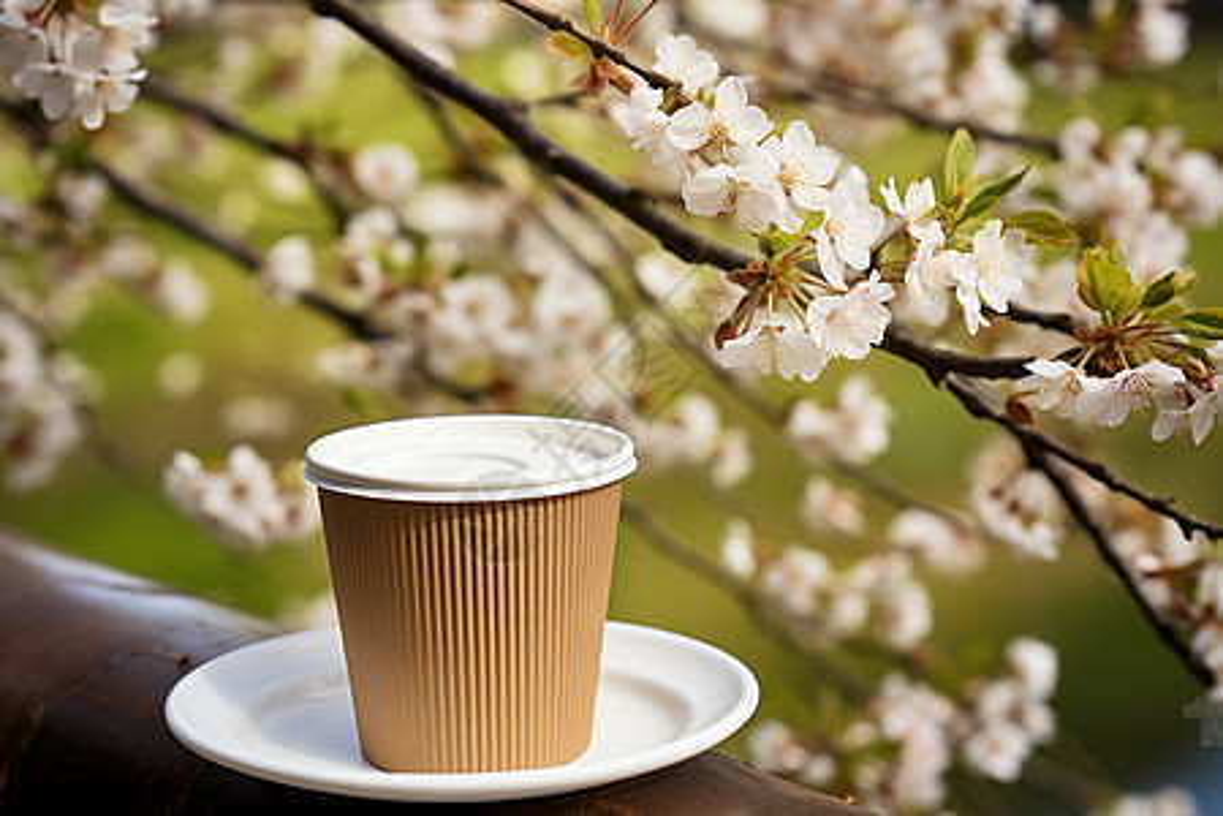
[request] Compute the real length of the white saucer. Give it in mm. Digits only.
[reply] 154
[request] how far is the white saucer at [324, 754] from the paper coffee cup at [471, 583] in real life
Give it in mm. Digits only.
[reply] 63
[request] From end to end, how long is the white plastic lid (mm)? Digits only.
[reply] 84
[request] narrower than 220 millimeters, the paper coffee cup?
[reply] yes
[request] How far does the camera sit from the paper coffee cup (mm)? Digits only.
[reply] 517
